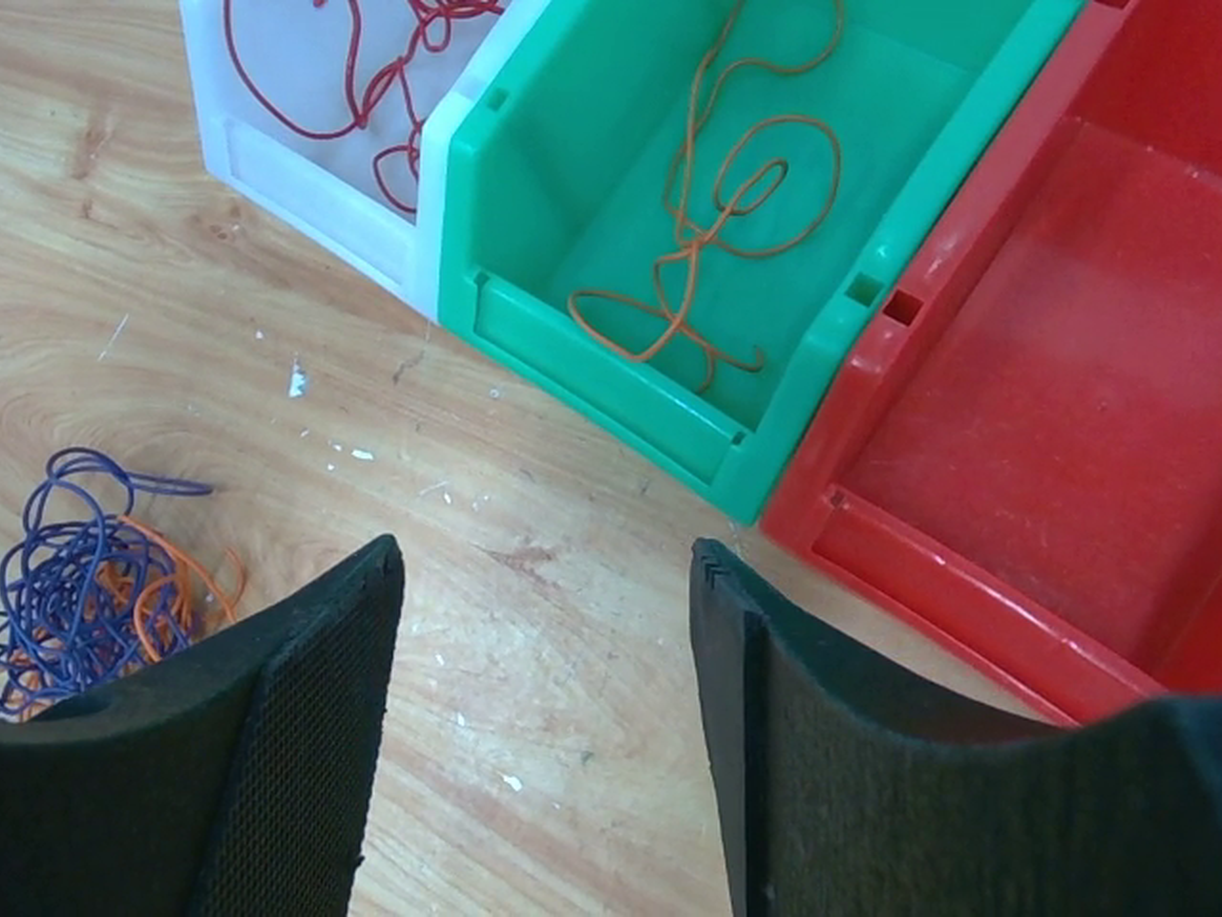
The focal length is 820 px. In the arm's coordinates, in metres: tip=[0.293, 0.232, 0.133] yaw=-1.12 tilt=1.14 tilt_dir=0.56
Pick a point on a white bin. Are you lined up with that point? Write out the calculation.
White bin: at (314, 191)
Where the gripper would land if it went straight down: (654, 610)
Error right in the picture ≈ -0.106 m
Error up in the picture ≈ 0.138 m
Picture right, in the arm's axes = (cos(yaw), sin(yaw)) = (cos(-1.12), sin(-1.12)) = (0.436, -0.900)
Picture up, in the arm's axes = (-sin(yaw), cos(yaw)) = (0.900, 0.436)
Move = error right × picture right + error up × picture up = -0.106 × (0.436, -0.900) + 0.138 × (0.900, 0.436) = (0.078, 0.156) m
Goal = tip + move = (0.293, 0.232) + (0.078, 0.156) = (0.371, 0.388) m
Distance to move = √(0.078² + 0.156²) = 0.174 m
Lined up (within 0.02 m)? 0.174 ≥ 0.02, so no
